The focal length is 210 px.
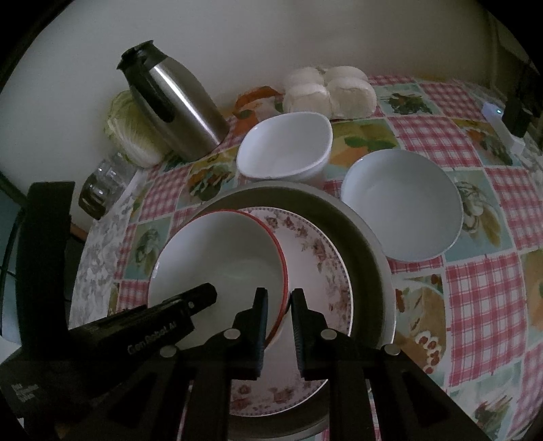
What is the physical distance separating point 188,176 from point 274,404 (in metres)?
0.381

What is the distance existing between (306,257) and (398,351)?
0.383 feet

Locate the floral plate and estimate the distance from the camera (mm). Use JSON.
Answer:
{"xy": [316, 251], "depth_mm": 166}

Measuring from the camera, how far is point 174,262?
15.8cm

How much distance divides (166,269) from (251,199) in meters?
0.103

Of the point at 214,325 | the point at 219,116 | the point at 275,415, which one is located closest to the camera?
the point at 275,415

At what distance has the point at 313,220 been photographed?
168 millimetres

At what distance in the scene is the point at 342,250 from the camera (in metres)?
0.148

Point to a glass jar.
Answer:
[102, 190]

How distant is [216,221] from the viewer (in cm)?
15.2

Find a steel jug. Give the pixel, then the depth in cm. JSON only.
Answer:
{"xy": [176, 105], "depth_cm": 27.3}

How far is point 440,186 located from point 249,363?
20.5 centimetres

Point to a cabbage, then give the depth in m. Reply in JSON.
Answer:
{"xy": [132, 136], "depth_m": 0.334}

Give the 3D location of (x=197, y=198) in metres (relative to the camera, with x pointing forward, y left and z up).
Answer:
(0.319, 0.126, 0.067)

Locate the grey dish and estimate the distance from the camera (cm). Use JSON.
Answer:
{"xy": [370, 244], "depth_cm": 13.7}

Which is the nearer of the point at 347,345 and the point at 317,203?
the point at 347,345

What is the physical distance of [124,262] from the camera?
1.112 ft

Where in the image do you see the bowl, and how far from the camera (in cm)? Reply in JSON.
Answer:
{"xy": [221, 258], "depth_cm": 17.3}

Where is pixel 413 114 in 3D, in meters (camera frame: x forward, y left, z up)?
(0.242, -0.229, 0.207)

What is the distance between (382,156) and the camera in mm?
175

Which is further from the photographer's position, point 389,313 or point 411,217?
point 411,217

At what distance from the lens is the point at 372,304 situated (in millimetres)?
123

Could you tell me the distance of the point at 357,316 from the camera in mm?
125
